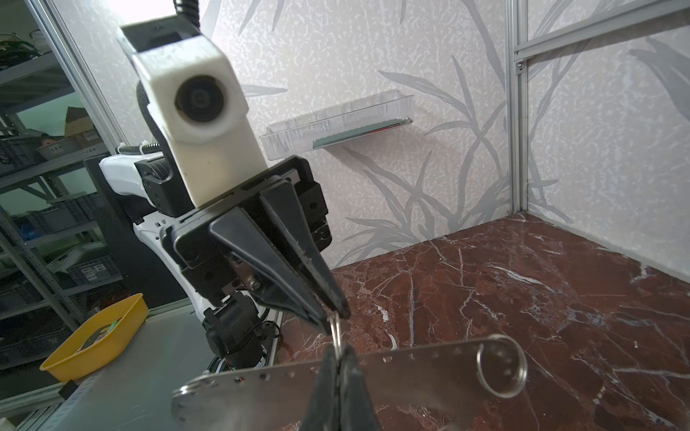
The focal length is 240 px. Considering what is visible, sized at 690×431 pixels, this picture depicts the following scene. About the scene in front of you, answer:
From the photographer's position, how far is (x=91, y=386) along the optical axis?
1.885ft

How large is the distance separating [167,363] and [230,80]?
0.689m

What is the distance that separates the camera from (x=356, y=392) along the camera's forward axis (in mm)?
68

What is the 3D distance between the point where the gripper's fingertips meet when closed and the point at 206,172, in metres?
0.116

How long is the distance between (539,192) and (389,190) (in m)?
0.408

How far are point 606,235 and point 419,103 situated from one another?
50.2 centimetres

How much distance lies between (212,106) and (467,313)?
0.506 metres

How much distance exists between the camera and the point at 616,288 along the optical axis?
1.349 ft

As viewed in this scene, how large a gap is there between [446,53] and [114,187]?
0.741 metres

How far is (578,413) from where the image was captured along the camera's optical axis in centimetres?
28.8

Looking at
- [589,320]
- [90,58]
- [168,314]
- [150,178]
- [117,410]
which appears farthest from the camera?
[168,314]

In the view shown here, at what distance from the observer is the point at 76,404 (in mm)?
536

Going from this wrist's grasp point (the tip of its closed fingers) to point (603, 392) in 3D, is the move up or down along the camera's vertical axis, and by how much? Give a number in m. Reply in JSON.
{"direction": "down", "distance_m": 0.151}

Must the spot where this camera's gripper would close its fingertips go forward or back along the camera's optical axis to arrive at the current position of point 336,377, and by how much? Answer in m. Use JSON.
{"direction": "back", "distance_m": 0.019}

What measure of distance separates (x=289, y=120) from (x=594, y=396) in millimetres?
719

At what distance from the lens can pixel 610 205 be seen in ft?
1.653

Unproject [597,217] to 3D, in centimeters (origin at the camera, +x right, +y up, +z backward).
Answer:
(57.8, 0.1, -53.6)

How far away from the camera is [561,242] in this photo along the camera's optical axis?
54.1 centimetres

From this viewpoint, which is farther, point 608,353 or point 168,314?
point 168,314

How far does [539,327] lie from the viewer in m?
0.390

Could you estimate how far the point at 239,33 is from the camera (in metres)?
0.581

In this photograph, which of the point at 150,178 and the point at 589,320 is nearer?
the point at 150,178

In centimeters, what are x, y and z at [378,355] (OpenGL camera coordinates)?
(1.8, -5.4, -10.2)

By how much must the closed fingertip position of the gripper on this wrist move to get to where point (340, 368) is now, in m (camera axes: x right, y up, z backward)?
(0.002, 0.005, 0.015)

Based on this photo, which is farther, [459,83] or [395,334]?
[459,83]

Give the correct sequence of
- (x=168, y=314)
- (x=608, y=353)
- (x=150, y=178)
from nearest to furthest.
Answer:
(x=150, y=178), (x=608, y=353), (x=168, y=314)

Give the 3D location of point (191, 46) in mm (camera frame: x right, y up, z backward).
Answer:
(-57, 63, -96)
